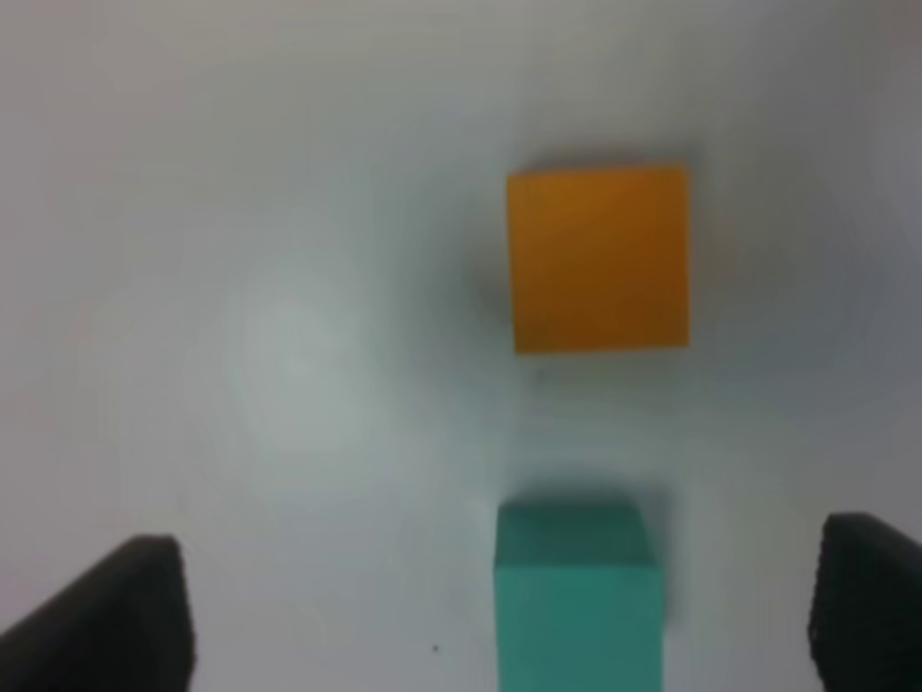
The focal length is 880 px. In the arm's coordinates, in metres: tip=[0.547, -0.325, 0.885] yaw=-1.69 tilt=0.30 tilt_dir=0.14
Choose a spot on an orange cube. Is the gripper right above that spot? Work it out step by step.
Orange cube: pixel (598, 258)
Where the gripper would land: (493, 409)
Offset right in the picture ≈ 0.024 m
Offset up in the picture ≈ 0.042 m
Picture right, in the arm's axes = (cos(yaw), sin(yaw)) = (cos(-1.69), sin(-1.69)) = (-0.119, -0.993)
Picture up, in the arm's axes = (-sin(yaw), cos(yaw)) = (0.993, -0.119)
Move = offset right · picture right + offset up · picture up = 0.024 · (-0.119, -0.993) + 0.042 · (0.993, -0.119) = (0.039, -0.029) m
Target = tip + move = (0.547, -0.325) + (0.039, -0.029) = (0.586, -0.354) m
Distance to move = √(0.039² + (-0.029)²) = 0.049 m
Lined up (within 0.02 m)? 0.049 ≥ 0.02, so no
